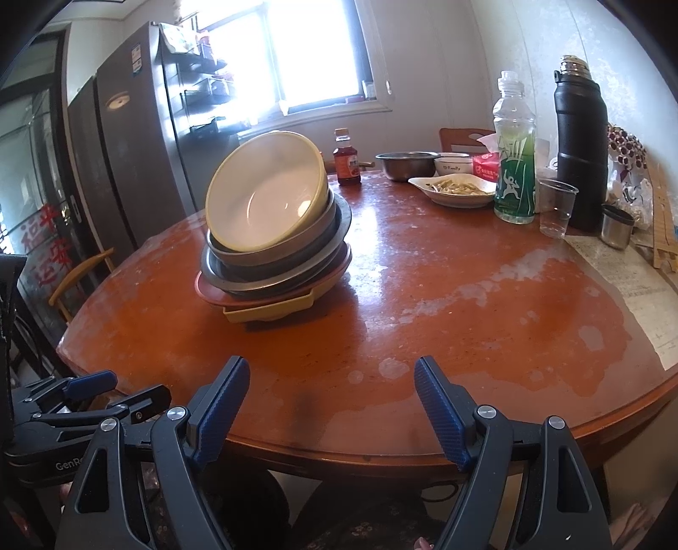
Can you measure the surface at x=454, y=126 to the tilted top bowl at pixel x=265, y=194? Reply in plain English.
Measured point to point, the surface at x=454, y=126 and the tilted top bowl at pixel x=265, y=194 are 145.5 cm apart.

Say the depth of the tilted top bowl at pixel x=265, y=194. Reply in plain English.
The camera is separated from the tilted top bowl at pixel x=265, y=194 by 23.8 cm.

Give me the range from the camera to the surface at x=454, y=126. Reply in plain English.
The image puts the surface at x=454, y=126 at a depth of 116.2 cm.

How distant is the surface at x=124, y=381 from the surface at x=482, y=199? Reply in plain English.
From the surface at x=482, y=199 to the surface at x=124, y=381 it is 52.6 cm.

